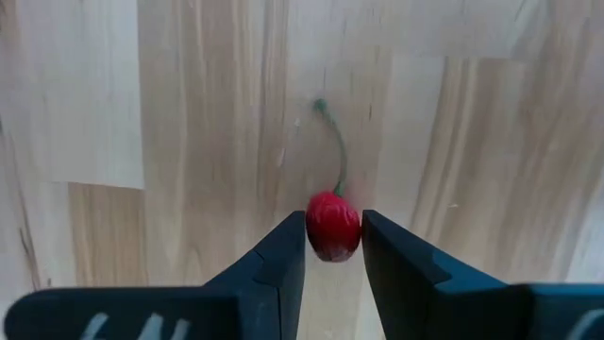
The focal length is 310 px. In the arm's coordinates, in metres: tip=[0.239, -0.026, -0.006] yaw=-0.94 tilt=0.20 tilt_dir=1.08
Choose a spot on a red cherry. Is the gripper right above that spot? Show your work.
Red cherry: pixel (332, 227)
Going straight down, the gripper lands at: (335, 222)
Offset right in the image ≈ -0.001 m
Offset up in the image ≈ 0.001 m
Image right, in the arm's axes = (cos(yaw), sin(yaw)) = (cos(-0.94), sin(-0.94)) = (0.590, -0.808)
Image up, in the arm's axes = (-sin(yaw), cos(yaw)) = (0.808, 0.590)
Move = offset right × image right + offset up × image up = -0.001 × (0.590, -0.808) + 0.001 × (0.808, 0.590) = (0.000, 0.001) m
Target = tip + move = (0.239, -0.026) + (0.000, 0.001) = (0.239, -0.025) m
Length of the move = √(0.000² + 0.001²) = 0.001 m
Lined up (within 0.02 m)? 0.001 < 0.02, so yes
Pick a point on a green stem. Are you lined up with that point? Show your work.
Green stem: pixel (343, 163)
Going straight down, the gripper lands at: (335, 222)
Offset right in the image ≈ 0.003 m
Offset up in the image ≈ 0.019 m
Image right, in the arm's axes = (cos(yaw), sin(yaw)) = (cos(-0.94), sin(-0.94)) = (0.590, -0.808)
Image up, in the arm's axes = (-sin(yaw), cos(yaw)) = (0.808, 0.590)
Move = offset right × image right + offset up × image up = 0.003 × (0.590, -0.808) + 0.019 × (0.808, 0.590) = (0.017, 0.009) m
Target = tip + move = (0.239, -0.026) + (0.017, 0.009) = (0.256, -0.017) m
Length of the move = √(0.017² + 0.009²) = 0.019 m
Lined up (within 0.02 m)? 0.019 < 0.02, so yes
